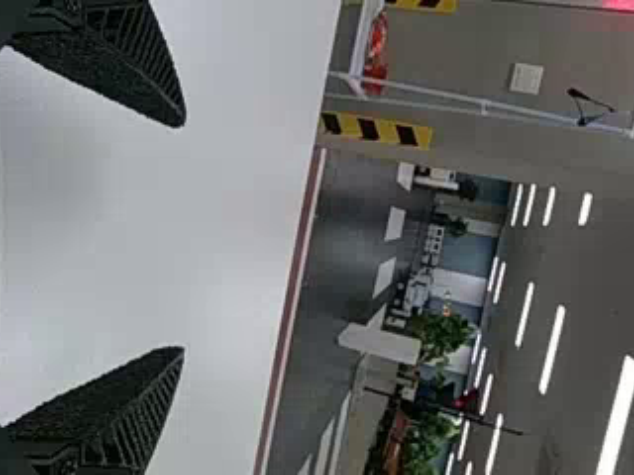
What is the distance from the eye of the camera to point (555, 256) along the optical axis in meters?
6.507

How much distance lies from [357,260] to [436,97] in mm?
3259

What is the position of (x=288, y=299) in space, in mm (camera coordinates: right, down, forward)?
(-191, 431, 2995)

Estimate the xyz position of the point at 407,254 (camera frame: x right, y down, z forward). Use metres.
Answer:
(2.119, 0.395, 9.914)

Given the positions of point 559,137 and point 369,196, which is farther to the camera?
point 369,196

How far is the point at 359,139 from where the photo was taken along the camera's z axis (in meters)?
2.122

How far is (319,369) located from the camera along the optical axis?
4372 mm

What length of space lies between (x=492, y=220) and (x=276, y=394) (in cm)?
1167.0

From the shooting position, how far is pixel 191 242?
0.334 metres

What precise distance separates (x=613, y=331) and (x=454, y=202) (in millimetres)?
9967

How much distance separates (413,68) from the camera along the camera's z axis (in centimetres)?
195.3

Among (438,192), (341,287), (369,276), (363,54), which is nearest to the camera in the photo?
(363,54)

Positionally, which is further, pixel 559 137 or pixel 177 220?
pixel 559 137

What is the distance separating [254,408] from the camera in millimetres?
522

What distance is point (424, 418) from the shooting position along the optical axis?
1144.2 centimetres

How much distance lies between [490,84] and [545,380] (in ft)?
16.728

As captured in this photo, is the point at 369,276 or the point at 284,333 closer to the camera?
the point at 284,333

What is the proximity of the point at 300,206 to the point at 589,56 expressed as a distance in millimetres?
1834

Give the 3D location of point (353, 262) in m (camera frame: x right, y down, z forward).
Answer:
(0.418, 0.278, 4.807)

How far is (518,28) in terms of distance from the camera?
5.923 feet

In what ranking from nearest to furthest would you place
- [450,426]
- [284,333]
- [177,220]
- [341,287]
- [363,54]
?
[177,220]
[363,54]
[284,333]
[341,287]
[450,426]

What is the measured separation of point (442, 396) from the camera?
6.170m

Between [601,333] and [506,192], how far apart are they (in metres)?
9.589
